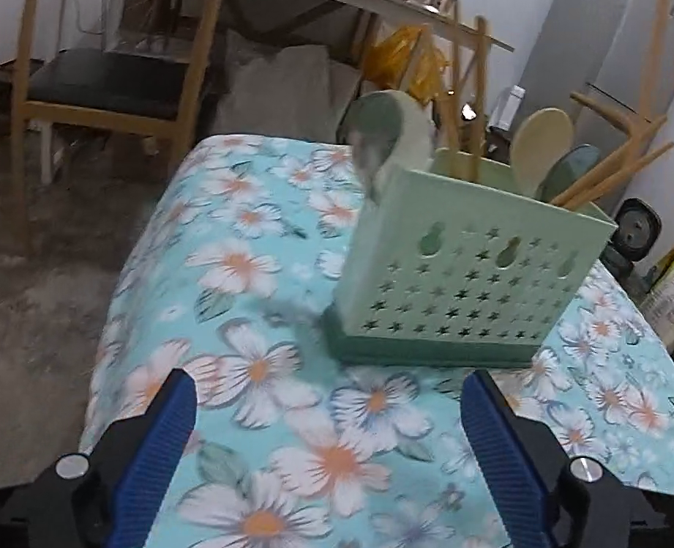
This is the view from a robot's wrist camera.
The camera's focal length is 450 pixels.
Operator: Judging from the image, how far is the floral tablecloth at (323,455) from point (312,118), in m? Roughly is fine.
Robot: approx. 1.5 m
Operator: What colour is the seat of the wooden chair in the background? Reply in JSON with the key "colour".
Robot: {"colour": "black"}
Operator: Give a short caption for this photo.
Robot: Green utensil holder on a floral tablecloth
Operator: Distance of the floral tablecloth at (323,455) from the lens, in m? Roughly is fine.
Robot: approx. 0.2 m
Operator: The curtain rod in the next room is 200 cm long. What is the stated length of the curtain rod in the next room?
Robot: 200 cm
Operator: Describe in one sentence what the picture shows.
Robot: A robot gripper reaches towards a green plastic holder full of spoons and wooden utensils on a table covered with a flowery blue cloth, with a chair behind it.
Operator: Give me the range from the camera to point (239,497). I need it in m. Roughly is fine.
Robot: approx. 0.2 m
